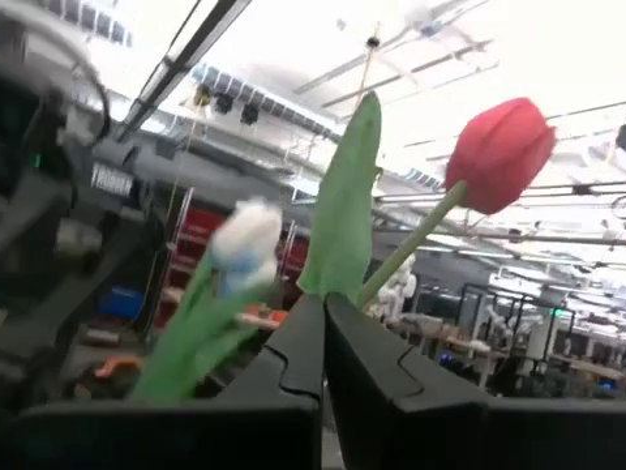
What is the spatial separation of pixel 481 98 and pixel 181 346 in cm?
392.7

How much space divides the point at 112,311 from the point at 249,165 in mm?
2181

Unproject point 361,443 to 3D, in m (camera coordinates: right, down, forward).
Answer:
(0.008, 0.035, 0.071)

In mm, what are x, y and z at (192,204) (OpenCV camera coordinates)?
(-1235, -312, 4201)

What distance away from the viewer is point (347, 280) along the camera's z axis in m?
0.110

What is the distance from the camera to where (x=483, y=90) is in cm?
355.7

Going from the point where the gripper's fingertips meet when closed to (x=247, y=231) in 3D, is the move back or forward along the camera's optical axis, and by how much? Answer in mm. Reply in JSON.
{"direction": "forward", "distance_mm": 127}

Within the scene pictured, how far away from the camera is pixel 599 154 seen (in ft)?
12.748

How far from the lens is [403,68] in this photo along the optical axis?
3562 mm

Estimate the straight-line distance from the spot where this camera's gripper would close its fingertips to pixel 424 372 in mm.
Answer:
46

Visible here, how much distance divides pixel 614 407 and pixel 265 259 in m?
0.209

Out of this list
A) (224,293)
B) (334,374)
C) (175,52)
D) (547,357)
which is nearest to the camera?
(334,374)

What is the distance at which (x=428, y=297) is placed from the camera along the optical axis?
523.7 centimetres

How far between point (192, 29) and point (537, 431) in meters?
2.706

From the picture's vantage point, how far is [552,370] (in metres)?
5.531

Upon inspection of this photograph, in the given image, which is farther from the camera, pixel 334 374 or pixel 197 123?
pixel 197 123

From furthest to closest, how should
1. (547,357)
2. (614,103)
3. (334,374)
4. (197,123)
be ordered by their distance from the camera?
(547,357), (197,123), (614,103), (334,374)

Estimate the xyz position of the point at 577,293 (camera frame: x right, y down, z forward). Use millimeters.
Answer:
(3241, 717, 5405)

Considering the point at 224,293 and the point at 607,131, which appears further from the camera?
the point at 607,131

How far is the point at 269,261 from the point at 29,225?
0.131m

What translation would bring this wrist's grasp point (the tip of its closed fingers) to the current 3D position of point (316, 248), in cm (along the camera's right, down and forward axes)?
(-0.2, -1.5, 0.5)

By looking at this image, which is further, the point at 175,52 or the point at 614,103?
the point at 614,103

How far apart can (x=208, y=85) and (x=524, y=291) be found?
4583 millimetres

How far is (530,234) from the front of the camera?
522.1cm

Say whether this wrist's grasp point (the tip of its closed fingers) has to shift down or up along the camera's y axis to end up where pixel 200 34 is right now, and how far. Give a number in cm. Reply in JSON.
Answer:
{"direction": "up", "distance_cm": 117.6}

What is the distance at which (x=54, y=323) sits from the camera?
430mm

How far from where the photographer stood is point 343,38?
3.349 m
